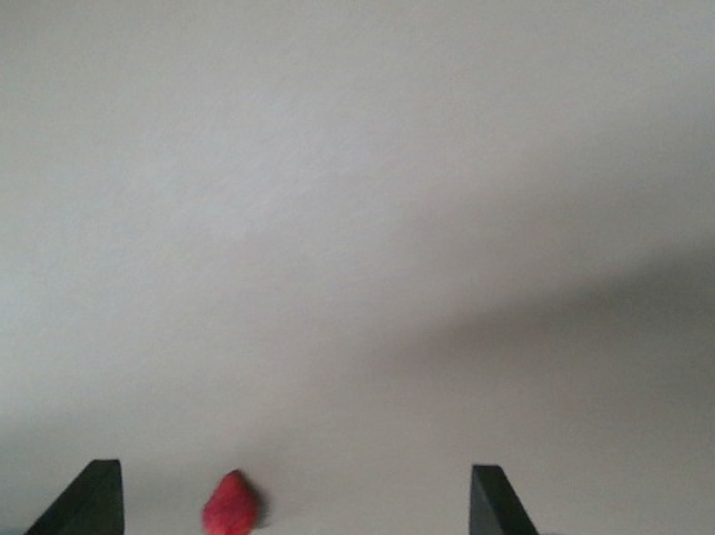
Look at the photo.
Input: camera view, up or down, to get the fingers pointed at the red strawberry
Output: Down
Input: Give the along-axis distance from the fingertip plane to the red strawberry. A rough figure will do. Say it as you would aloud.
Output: One hundred sixty-six millimetres
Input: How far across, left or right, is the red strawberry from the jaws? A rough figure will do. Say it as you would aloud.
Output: Forty-nine millimetres left
